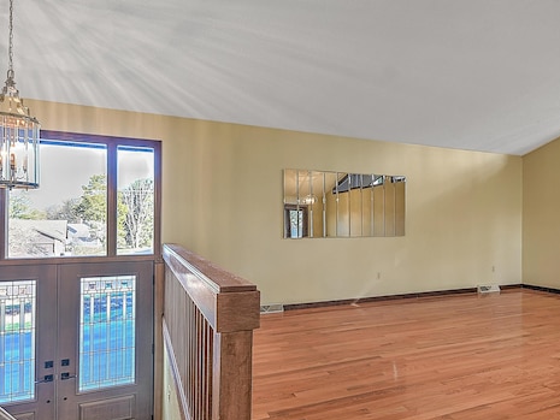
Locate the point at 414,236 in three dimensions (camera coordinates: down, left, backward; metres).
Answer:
(0.44, -2.20, -5.76)

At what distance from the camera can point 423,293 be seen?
5.77 m

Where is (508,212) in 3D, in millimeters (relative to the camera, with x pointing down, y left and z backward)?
(55, -4256, -6568)

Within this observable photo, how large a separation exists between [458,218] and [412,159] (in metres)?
1.37

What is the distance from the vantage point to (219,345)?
121cm

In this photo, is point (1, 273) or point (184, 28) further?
point (1, 273)

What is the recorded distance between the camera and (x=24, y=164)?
2.19m

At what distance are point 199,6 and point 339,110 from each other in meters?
2.31

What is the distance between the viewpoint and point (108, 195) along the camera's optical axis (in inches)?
167

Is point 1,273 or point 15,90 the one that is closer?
point 15,90

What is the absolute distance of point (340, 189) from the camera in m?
5.34

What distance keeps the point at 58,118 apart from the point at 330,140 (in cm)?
341

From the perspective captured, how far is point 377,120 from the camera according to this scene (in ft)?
16.3

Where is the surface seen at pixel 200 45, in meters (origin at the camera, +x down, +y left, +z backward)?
(-1.42, 0.68, -3.20)

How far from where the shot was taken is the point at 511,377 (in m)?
2.63

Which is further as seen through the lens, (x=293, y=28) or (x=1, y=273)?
(x=1, y=273)

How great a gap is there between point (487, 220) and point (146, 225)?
5692 millimetres

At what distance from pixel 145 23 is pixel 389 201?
13.5 ft

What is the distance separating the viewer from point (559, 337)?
3.60m

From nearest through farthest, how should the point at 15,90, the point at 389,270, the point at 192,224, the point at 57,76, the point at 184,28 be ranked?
the point at 15,90
the point at 184,28
the point at 57,76
the point at 192,224
the point at 389,270

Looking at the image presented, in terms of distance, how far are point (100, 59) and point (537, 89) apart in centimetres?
500

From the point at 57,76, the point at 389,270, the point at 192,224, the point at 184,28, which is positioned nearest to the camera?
the point at 184,28

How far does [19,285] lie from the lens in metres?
3.82
